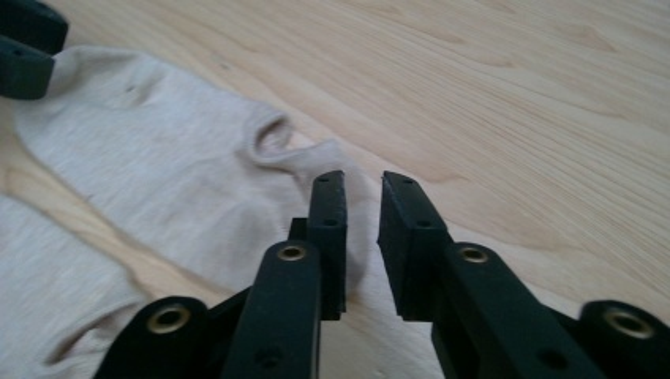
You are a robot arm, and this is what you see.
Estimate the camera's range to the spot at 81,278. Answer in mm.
120 millimeters.
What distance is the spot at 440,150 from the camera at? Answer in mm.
164 millimeters.
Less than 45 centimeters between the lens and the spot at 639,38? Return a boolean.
True
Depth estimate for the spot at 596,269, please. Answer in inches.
5.3 inches.
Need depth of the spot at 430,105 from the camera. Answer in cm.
18.1 centimeters.
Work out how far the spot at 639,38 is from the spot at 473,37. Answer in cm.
11.5 centimeters.
